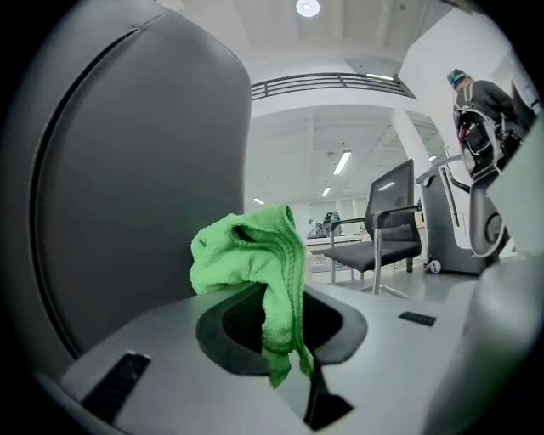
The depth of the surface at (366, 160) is 3.36 m.
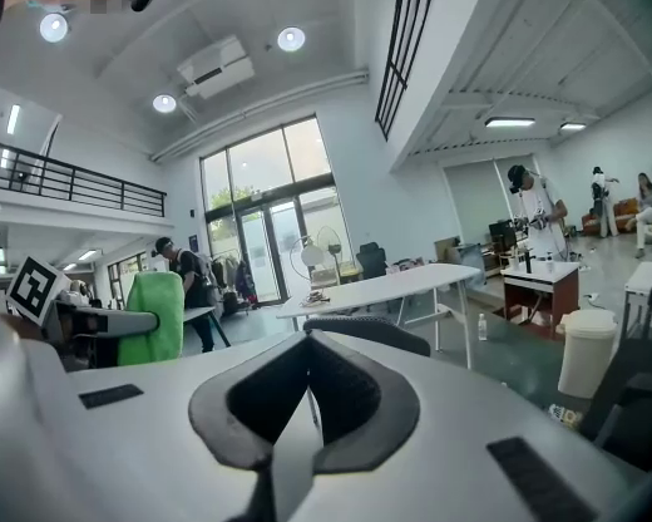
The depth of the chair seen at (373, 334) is 0.52 m.
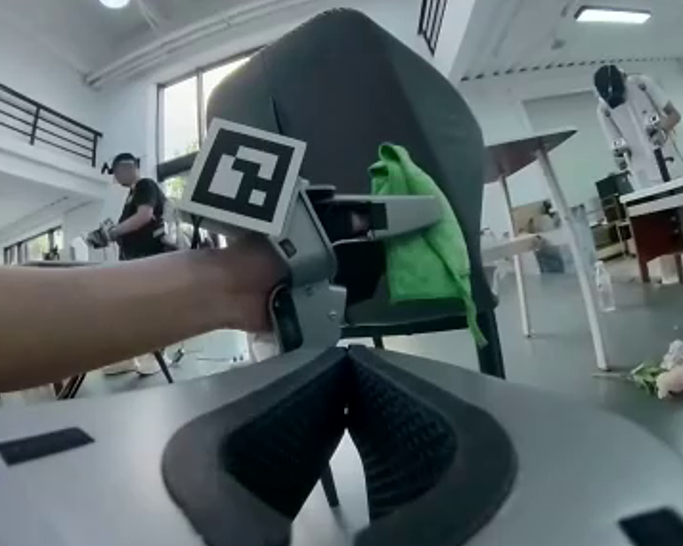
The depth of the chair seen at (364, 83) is 0.28 m.
